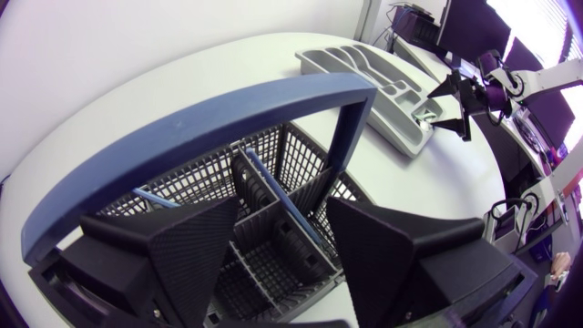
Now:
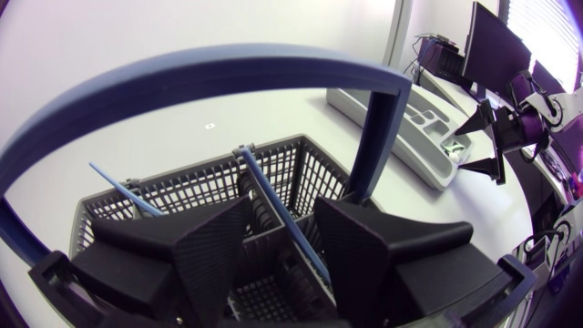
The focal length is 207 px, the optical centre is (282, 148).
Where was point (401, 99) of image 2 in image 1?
[367, 104]
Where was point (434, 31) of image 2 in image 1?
[409, 1]
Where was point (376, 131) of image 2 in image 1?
[347, 126]
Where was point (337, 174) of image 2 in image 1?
[316, 151]
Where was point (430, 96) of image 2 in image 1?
[403, 65]
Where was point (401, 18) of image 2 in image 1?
out of view
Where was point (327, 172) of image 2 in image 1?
[307, 150]
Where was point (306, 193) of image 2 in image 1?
[290, 166]
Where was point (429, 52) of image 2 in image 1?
[403, 20]
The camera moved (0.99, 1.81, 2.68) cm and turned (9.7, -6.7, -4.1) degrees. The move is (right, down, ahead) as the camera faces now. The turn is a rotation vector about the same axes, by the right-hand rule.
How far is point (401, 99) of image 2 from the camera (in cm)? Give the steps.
Match in image 1: (367, 104)
Lens distortion: too large to triangulate
Depth ≈ 8.1 cm
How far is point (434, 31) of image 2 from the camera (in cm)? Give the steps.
Match in image 1: (409, 1)
Lens distortion: too large to triangulate
Depth ≈ 134.0 cm
